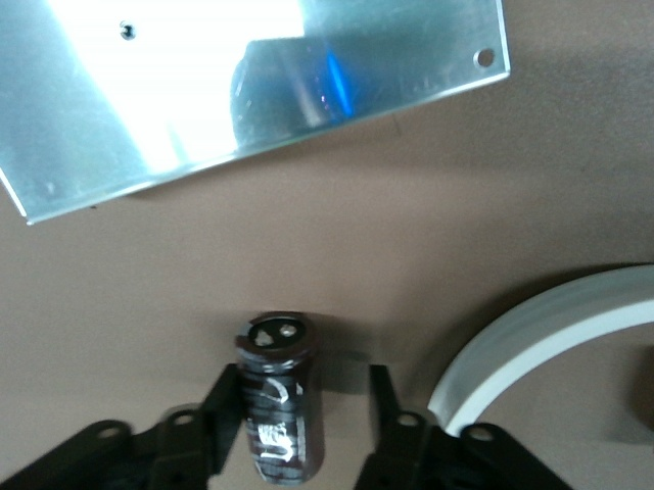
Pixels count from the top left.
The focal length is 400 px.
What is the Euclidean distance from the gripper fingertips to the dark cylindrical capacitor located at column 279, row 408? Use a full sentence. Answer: The distance separating the dark cylindrical capacitor located at column 279, row 408 from the fingertips is 32 mm.
